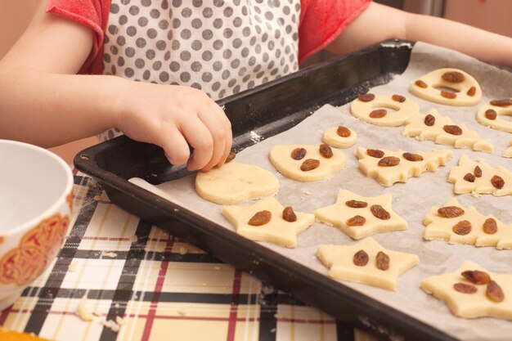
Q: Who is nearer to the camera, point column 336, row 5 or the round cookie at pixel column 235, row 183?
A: round cookie at pixel column 235, row 183
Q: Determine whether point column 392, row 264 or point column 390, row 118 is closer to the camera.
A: point column 392, row 264
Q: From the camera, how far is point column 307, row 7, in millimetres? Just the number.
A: 863
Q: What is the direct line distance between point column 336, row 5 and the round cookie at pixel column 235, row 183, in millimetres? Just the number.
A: 278
